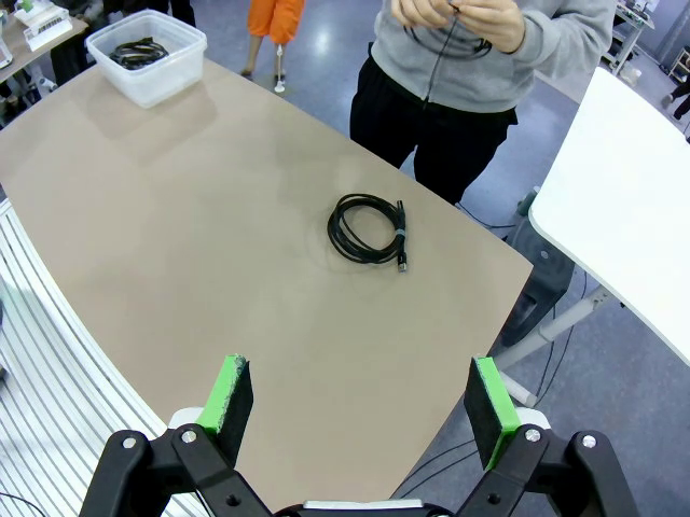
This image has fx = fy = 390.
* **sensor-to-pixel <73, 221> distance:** 23 inches
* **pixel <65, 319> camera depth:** 20 inches
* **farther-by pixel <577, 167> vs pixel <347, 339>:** 12 inches
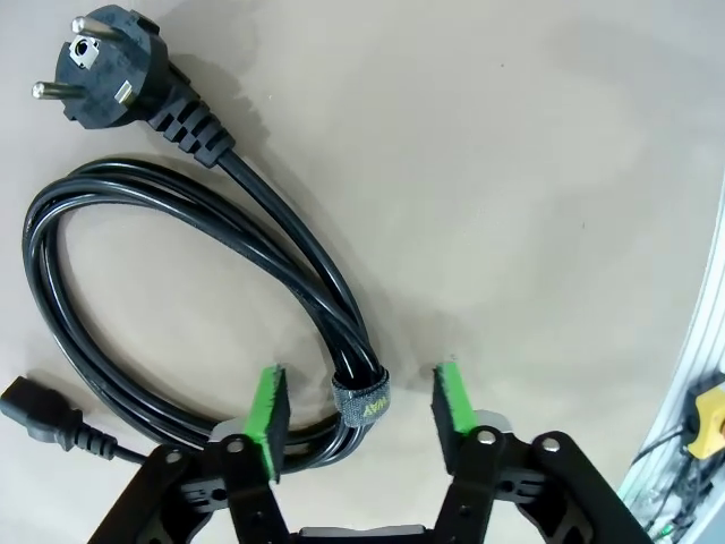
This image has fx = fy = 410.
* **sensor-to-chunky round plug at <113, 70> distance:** 3 inches
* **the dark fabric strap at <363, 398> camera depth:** 5 inches
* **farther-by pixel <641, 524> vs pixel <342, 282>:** 11 inches
